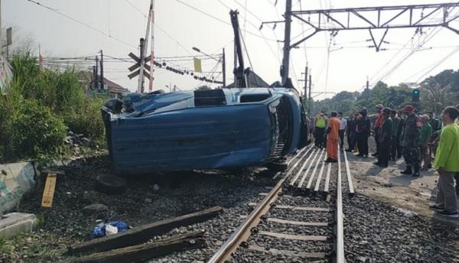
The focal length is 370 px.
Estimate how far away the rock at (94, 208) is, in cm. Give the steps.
Edge pixels: (82, 209), (107, 207)
True span ≈ 35.8 cm
Span in the image = √((107 − 82)² + (209 − 207)²) = 25 px
Distance from the camera = focal length × true span / span in the image = 370 × 35.8 / 25 = 529.8 cm
